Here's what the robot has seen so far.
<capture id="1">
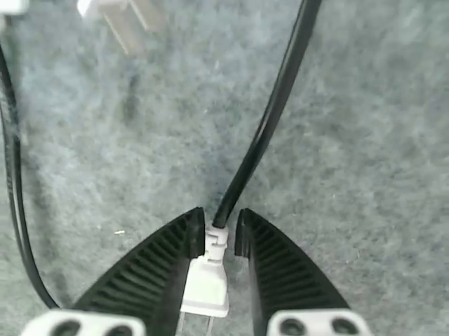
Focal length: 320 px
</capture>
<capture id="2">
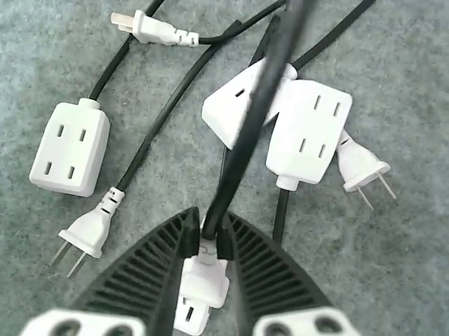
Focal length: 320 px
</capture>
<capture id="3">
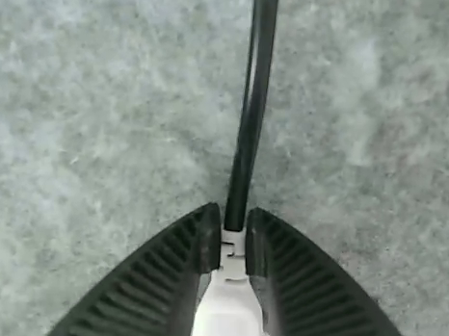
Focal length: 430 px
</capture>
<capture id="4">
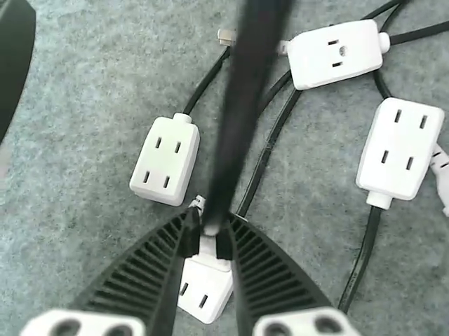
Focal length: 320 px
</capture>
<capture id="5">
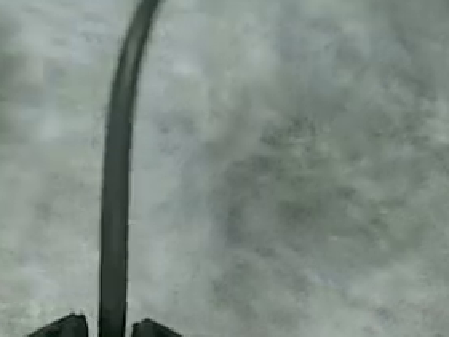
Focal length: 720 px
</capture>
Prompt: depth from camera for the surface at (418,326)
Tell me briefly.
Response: That's 171 mm.

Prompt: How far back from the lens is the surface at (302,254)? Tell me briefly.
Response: About 164 mm from the camera.

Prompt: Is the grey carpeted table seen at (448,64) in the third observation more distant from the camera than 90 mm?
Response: Yes

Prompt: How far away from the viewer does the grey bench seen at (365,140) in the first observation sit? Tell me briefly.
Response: Its depth is about 116 mm.

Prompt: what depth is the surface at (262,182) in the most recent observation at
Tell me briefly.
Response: I'd say 158 mm.

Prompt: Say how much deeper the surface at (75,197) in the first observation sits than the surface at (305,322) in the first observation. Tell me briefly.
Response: Estimated 50 mm.

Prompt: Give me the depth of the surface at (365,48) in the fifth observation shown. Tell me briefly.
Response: The surface at (365,48) in the fifth observation shown sits about 153 mm away.

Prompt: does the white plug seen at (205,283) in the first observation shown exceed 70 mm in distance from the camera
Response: Yes

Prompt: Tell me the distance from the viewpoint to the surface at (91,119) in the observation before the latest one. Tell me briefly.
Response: Estimated at 227 mm.

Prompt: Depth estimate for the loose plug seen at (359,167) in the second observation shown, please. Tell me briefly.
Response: 166 mm, roughly.

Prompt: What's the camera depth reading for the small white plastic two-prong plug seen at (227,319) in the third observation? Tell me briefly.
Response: That's 128 mm.

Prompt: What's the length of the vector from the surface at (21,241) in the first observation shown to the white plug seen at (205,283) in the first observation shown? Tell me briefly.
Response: Looks like 76 mm.

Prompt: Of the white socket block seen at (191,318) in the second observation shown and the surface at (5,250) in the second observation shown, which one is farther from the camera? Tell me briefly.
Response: The surface at (5,250) in the second observation shown is the more distant one.

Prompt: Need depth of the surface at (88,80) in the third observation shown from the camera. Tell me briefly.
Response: 115 mm or so.

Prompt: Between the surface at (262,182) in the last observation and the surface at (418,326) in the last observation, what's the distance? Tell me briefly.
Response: Roughly 52 mm.

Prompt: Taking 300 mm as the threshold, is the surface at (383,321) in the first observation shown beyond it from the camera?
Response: No

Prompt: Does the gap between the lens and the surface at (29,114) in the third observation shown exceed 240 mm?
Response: No

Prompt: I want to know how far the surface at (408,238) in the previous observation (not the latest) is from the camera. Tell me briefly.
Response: It's 171 mm away.

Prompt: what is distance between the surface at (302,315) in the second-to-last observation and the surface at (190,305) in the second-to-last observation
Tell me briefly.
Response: I'd say 111 mm.

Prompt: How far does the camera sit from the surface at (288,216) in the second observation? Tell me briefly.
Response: Estimated at 179 mm.

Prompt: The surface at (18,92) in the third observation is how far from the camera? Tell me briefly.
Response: I'd say 116 mm.

